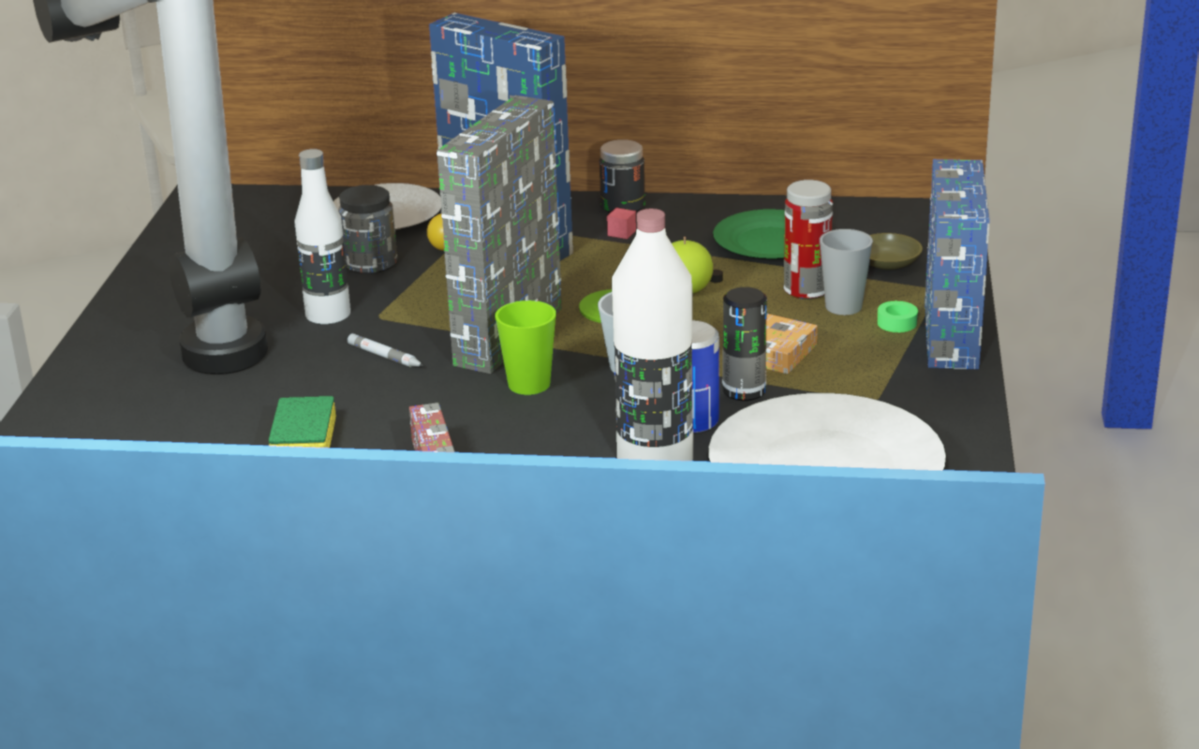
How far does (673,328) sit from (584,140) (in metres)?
0.92

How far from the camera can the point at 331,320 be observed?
8.670 feet

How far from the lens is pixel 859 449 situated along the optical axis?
2.31 metres

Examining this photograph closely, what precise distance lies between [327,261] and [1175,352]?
2319 millimetres

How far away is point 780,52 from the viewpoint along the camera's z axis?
295.4 cm

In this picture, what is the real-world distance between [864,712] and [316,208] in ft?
3.14

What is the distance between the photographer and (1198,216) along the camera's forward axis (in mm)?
4777

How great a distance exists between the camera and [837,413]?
237.3cm

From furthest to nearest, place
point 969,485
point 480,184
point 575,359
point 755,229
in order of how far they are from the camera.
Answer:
point 755,229, point 575,359, point 480,184, point 969,485

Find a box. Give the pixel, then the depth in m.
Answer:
[498, 224], 2.447 m

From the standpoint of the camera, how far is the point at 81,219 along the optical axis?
15.883 feet

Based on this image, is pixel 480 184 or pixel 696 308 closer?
pixel 480 184

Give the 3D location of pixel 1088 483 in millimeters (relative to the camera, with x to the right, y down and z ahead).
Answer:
(945, 211, 3832)

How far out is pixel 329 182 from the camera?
3.14 m

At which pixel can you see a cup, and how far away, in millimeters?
(845, 269), 2580 millimeters

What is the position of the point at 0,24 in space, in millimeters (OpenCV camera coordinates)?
(-1375, -803, 4556)

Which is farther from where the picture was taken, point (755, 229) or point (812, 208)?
point (755, 229)

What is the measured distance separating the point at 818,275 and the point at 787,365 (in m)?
0.21

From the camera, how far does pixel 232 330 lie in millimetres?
2527
